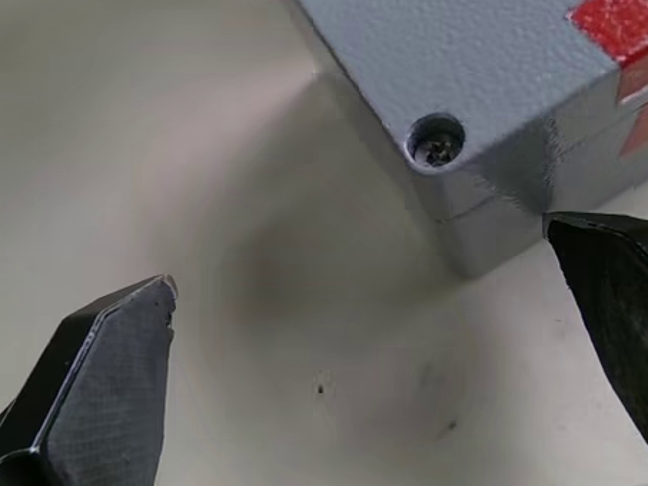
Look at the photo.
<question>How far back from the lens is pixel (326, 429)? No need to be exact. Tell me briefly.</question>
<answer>From the viewpoint of this photo, pixel (326, 429) is 13 centimetres away.</answer>
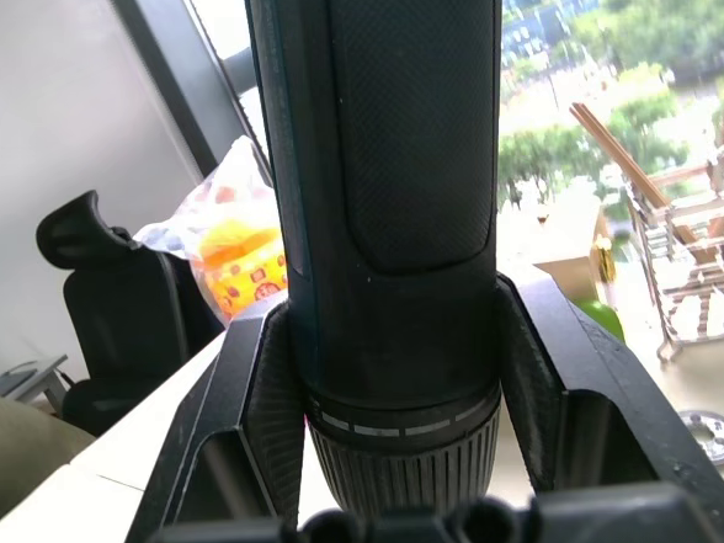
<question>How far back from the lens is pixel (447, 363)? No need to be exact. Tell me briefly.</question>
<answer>From the viewpoint of this photo, pixel (447, 363) is 8 centimetres away.</answer>
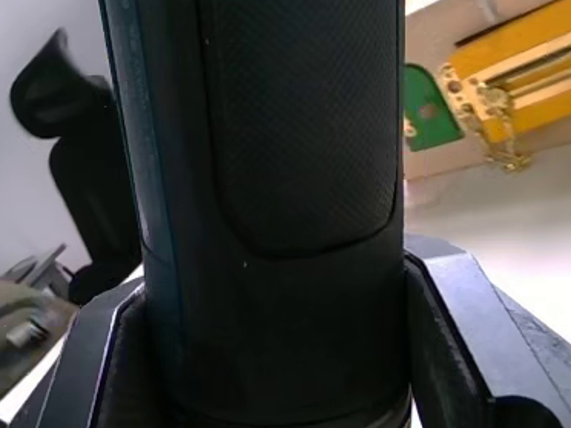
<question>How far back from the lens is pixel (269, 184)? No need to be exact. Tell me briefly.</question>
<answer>From the viewpoint of this photo, pixel (269, 184) is 7 centimetres away.</answer>
